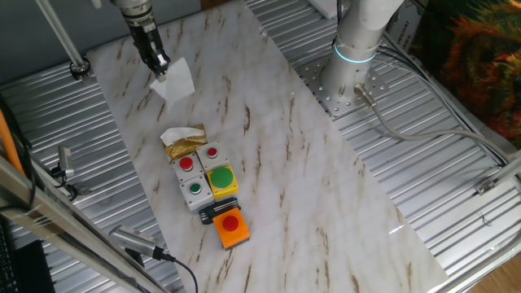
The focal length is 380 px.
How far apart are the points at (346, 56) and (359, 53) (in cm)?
4.0
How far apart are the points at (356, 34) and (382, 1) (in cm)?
12.4
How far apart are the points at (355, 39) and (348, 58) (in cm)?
7.5
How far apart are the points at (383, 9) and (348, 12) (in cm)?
9.9
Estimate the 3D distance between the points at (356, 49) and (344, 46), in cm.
3.6
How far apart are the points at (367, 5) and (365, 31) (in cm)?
9.6
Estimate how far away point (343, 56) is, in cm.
109.3
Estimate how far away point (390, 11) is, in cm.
93.9
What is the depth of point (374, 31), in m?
0.99
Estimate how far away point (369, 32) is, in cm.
99.2
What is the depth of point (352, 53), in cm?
106.4
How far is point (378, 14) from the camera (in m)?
0.93
